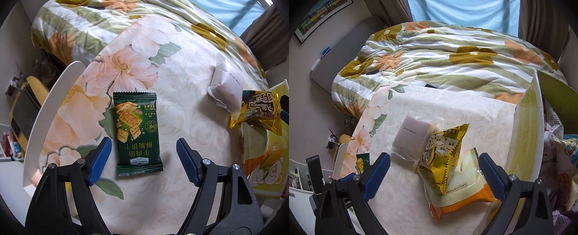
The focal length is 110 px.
pixel (496, 88) depth value ... 415 millimetres.
depth at the white pouch at (414, 139) ... 197 millimetres.
camera-to-tabletop at (469, 108) distance ... 230 millimetres.
estimated depth of the striped floral quilt at (442, 59) ... 560 millimetres.
pixel (374, 130) distance from lens ... 270 millimetres.
depth to the gold foil snack bag at (446, 159) ... 122 millimetres.
